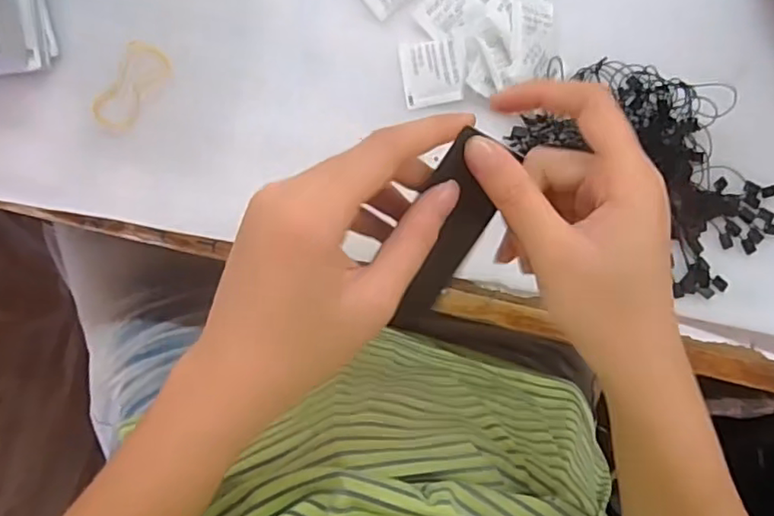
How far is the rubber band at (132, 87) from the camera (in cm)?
36.1
